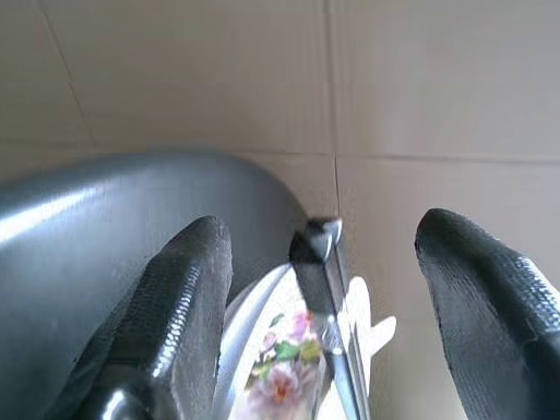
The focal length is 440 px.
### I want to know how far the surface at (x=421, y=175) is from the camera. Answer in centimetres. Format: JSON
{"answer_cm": 36.4}

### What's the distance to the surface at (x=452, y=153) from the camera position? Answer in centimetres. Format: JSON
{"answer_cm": 34.4}

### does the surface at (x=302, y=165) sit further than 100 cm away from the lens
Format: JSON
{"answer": false}

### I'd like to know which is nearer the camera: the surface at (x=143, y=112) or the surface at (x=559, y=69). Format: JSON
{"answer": "surface at (x=559, y=69)"}

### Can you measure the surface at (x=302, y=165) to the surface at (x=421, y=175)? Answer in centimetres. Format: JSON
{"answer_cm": 10.2}

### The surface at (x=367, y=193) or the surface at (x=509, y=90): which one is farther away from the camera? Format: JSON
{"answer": "surface at (x=367, y=193)"}

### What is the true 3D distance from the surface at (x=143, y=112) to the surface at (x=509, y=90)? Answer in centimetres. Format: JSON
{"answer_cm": 30.7}

